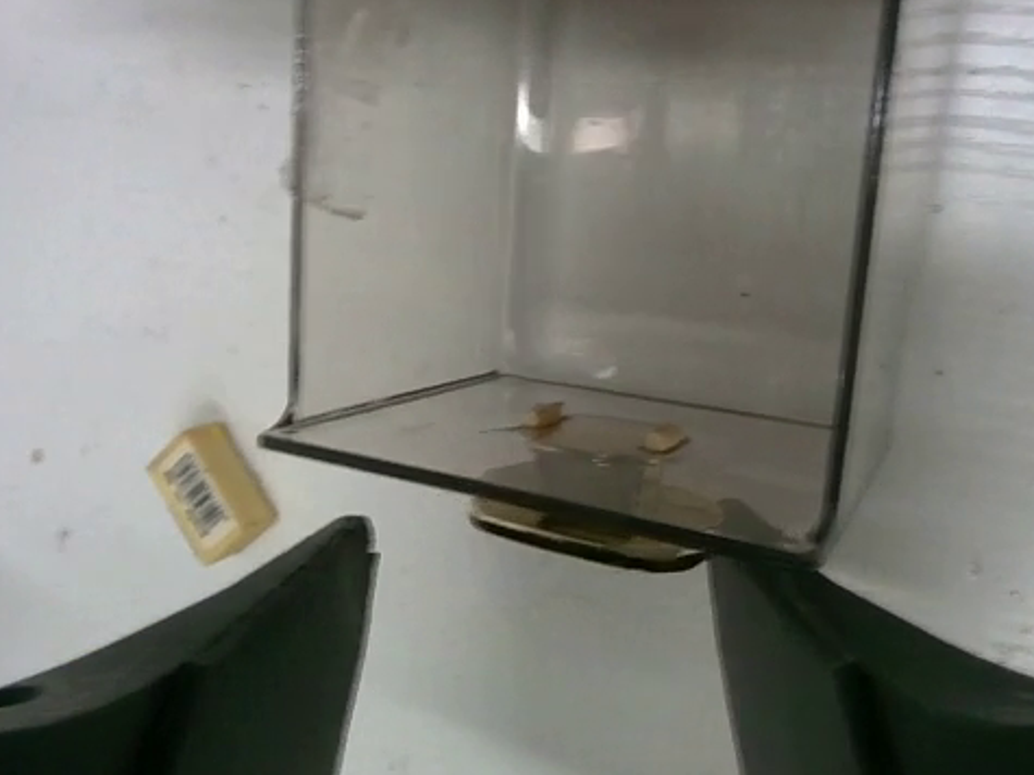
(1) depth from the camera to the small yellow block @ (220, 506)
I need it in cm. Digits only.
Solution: 23
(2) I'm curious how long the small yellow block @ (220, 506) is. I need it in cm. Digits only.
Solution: 3
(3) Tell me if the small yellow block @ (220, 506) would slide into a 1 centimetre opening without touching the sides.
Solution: nope
